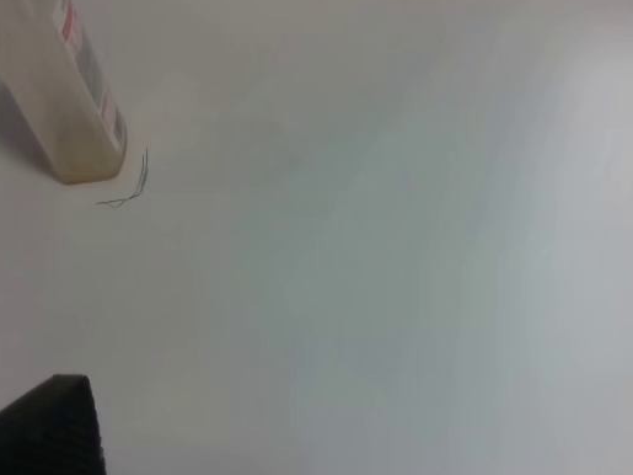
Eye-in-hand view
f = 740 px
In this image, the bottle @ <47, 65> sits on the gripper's left.
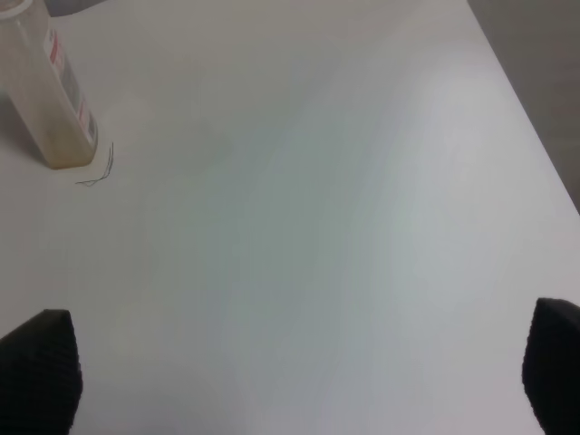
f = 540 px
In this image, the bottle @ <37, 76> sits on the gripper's left.
